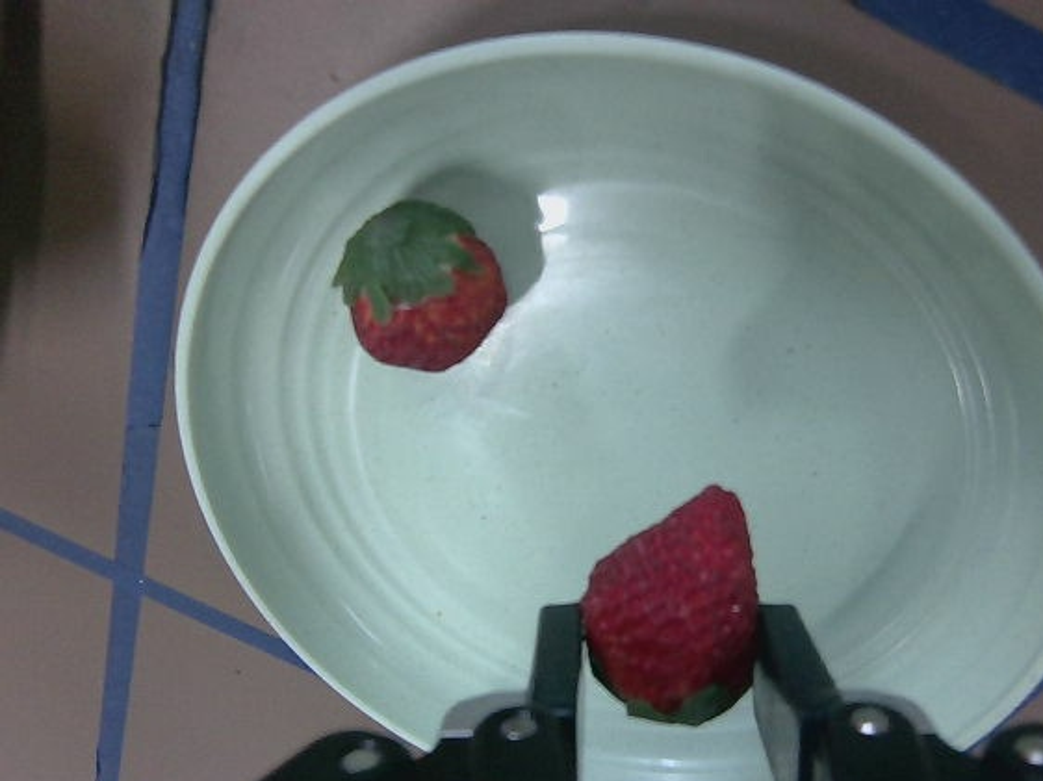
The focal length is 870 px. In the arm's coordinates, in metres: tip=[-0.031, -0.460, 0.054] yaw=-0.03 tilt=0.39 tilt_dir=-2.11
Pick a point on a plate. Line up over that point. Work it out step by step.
Plate: at (772, 307)
Where the gripper would land: (671, 653)
Error right in the image: about 0.012 m
Error up in the image: about 0.049 m
Image right, in the arm's axes = (cos(yaw), sin(yaw)) = (cos(-0.03), sin(-0.03)) = (1.000, -0.030)
Image up, in the arm's axes = (-sin(yaw), cos(yaw)) = (0.030, 1.000)
Move = error right * image right + error up * image up = 0.012 * (1.000, -0.030) + 0.049 * (0.030, 1.000) = (0.013, 0.049) m
Goal = tip + move = (-0.031, -0.460) + (0.013, 0.049) = (-0.018, -0.411) m
Length of the move = sqrt(0.013^2 + 0.049^2) = 0.051 m
Already lined up (within 0.02 m)? 0.051 >= 0.02, so no
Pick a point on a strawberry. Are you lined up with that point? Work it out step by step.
Strawberry: at (418, 279)
Where the gripper would land: (671, 653)
Error right in the image: about -0.052 m
Error up in the image: about 0.059 m
Image right, in the arm's axes = (cos(yaw), sin(yaw)) = (cos(-0.03), sin(-0.03)) = (1.000, -0.030)
Image up, in the arm's axes = (-sin(yaw), cos(yaw)) = (0.030, 1.000)
Move = error right * image right + error up * image up = -0.052 * (1.000, -0.030) + 0.059 * (0.030, 1.000) = (-0.050, 0.061) m
Goal = tip + move = (-0.031, -0.460) + (-0.050, 0.061) = (-0.081, -0.399) m
Length of the move = sqrt((-0.050)^2 + 0.061^2) = 0.079 m
Lined up (within 0.02 m)? 0.079 >= 0.02, so no
